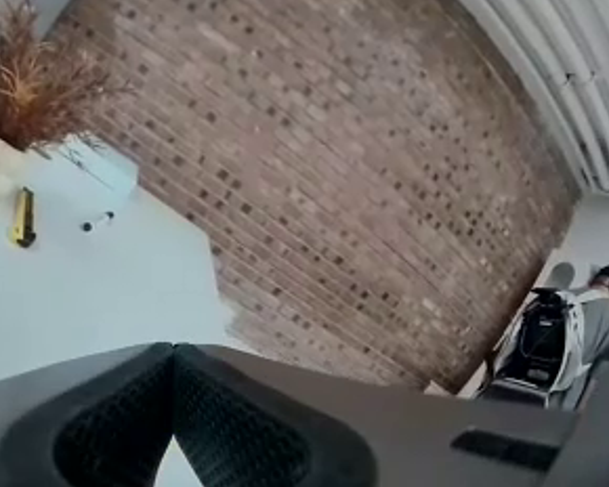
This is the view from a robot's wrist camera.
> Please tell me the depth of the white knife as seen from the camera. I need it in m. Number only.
Not in the image.
> Quick one: depth of the knife (m)? Number only.
0.30
> the depth at point (175,5) (m)? Number only.
1.05
